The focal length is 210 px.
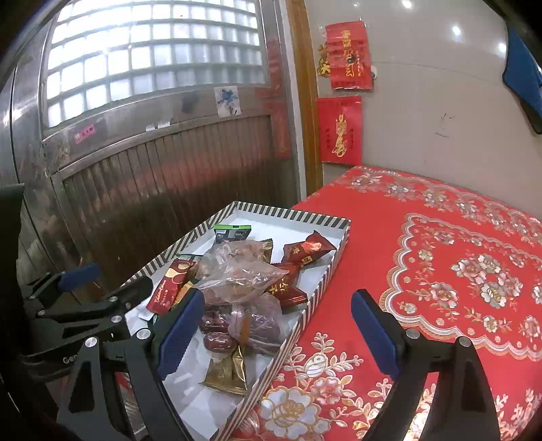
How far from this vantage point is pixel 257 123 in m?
0.57

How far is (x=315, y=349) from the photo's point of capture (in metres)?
0.18

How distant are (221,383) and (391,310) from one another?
0.641 feet

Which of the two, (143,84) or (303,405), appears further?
(143,84)

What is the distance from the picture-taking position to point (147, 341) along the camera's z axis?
63 mm

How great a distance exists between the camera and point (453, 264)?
23.4 centimetres

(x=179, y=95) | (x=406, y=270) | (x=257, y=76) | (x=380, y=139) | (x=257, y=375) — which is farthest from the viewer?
(x=380, y=139)

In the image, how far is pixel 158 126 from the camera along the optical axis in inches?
13.72

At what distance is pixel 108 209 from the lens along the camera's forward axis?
0.32 m

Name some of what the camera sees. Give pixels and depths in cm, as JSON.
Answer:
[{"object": "red bar packet", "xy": [169, 285], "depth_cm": 22.6}, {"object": "gold wrapper", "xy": [227, 369], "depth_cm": 15.0}, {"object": "red floral cloth", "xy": [440, 271], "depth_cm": 23.1}]

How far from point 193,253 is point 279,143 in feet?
1.65

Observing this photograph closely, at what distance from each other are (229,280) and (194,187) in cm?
39.9

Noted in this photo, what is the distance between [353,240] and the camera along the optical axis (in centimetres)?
32.1

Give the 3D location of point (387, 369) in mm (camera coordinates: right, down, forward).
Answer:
(44, 55, 62)

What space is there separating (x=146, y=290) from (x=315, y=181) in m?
0.78

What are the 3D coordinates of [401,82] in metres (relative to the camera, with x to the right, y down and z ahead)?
(0.412, -0.495, 0.454)

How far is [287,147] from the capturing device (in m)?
0.71

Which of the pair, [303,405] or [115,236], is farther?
[115,236]
